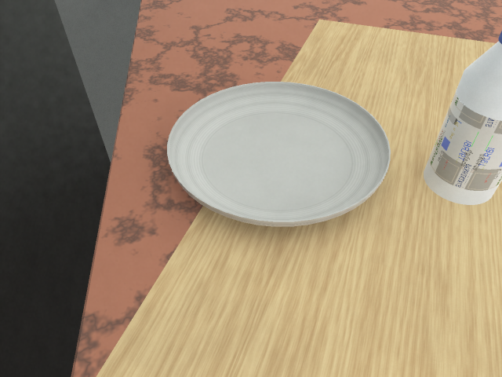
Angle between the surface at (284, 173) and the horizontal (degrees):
0
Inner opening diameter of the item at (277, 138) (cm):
17.6
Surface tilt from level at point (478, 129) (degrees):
90
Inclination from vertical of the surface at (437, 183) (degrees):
0
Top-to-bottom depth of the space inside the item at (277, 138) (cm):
1.8
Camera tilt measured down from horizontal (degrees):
45
